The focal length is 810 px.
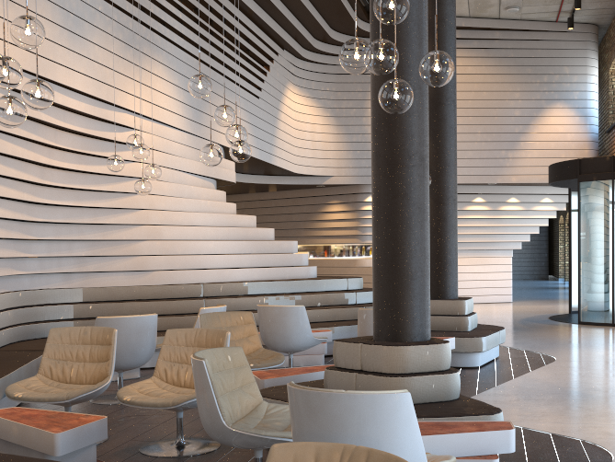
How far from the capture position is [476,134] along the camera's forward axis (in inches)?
686

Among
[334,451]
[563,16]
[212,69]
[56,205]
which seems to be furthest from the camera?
[563,16]

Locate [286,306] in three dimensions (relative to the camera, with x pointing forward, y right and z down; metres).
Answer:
(7.96, -0.21, 0.75)

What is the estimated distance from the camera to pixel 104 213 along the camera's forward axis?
928 centimetres

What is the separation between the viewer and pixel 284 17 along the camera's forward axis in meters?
14.6

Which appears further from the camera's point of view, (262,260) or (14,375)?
(262,260)

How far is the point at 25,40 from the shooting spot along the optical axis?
421 cm

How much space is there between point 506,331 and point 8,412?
29.5ft

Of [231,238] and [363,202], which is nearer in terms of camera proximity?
[231,238]

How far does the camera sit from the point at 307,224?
19.0m

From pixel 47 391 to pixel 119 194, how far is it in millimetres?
4088

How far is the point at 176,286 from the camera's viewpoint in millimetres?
9813

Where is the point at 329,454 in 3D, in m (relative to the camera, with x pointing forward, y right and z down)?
(2.21, 0.06, 0.62)

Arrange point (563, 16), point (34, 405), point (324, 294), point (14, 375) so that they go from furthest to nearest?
point (563, 16) > point (324, 294) > point (34, 405) > point (14, 375)

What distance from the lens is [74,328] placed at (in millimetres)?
5994

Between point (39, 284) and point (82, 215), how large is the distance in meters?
0.88

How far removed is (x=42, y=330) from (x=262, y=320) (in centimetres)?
253

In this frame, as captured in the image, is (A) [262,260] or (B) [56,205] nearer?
(B) [56,205]

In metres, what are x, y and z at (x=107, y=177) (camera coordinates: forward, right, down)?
(9.20, -2.22, -0.59)

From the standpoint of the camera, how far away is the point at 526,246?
33.7 meters

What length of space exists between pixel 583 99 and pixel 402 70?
13.6 meters

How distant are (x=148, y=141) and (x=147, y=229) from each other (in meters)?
1.04

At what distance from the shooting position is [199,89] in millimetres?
5771
